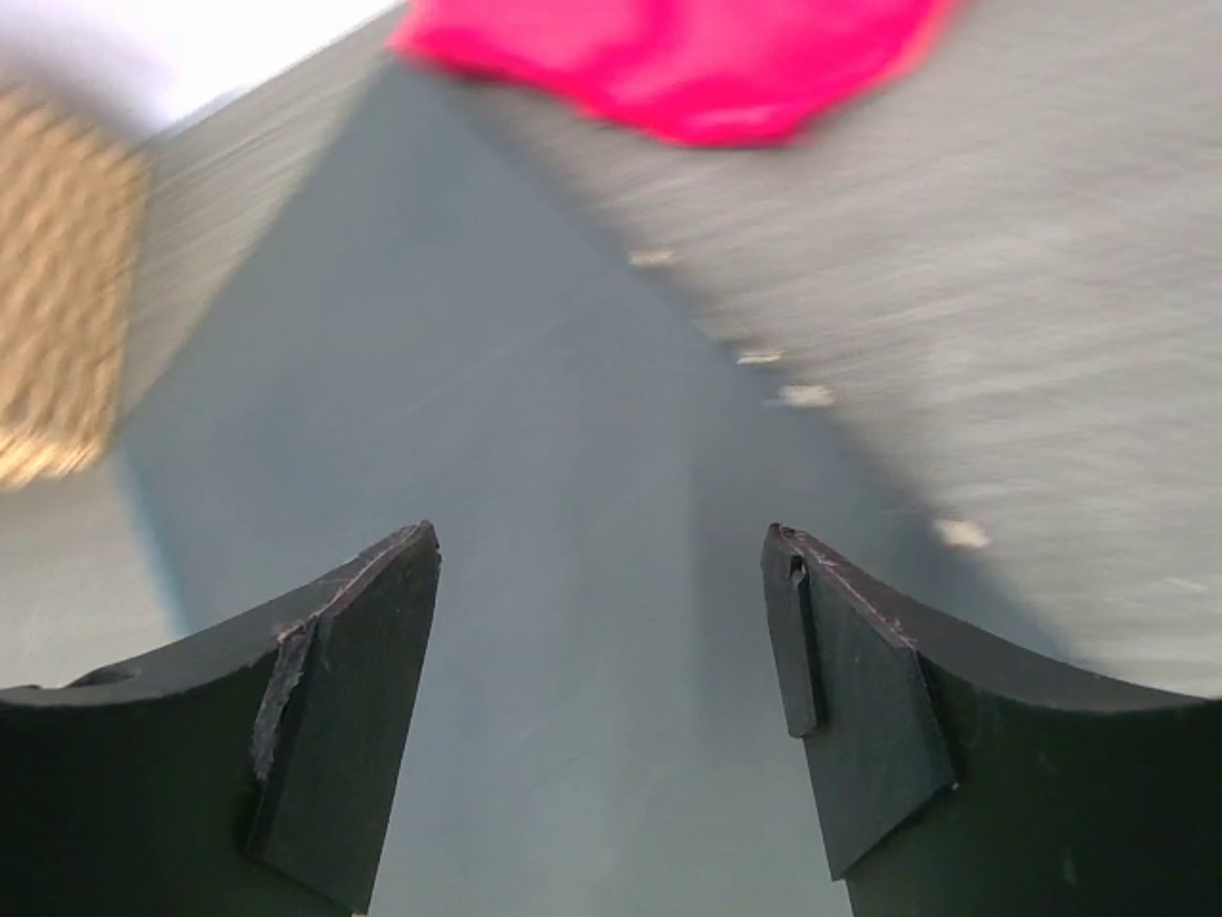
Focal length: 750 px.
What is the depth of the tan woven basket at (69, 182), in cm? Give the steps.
Real size ~ 26.3 cm
Edge pixels: (73, 115), (73, 469)
Size in pixels = 469 - 115 = 354 px
Distance from the camera = focal length * real size / size in pixels = 750 * 26.3 / 354 = 55.7 cm
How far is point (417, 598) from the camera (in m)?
0.137
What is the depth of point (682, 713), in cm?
23.6
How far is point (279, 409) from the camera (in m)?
0.371
